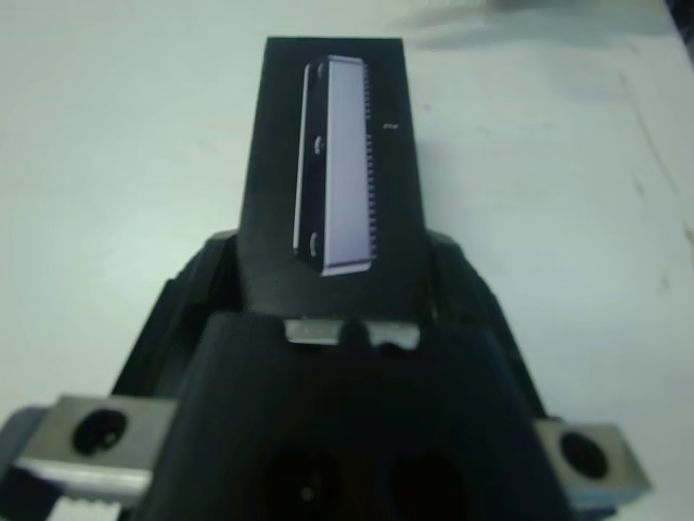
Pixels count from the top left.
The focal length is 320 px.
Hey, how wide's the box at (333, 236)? My estimate is 5.4cm.
